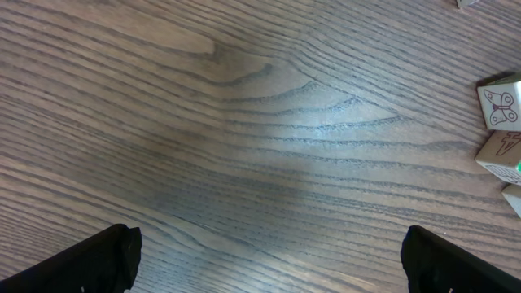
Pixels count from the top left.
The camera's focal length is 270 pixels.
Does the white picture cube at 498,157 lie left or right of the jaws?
Right
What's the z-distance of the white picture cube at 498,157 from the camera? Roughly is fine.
Approximately 17 centimetres
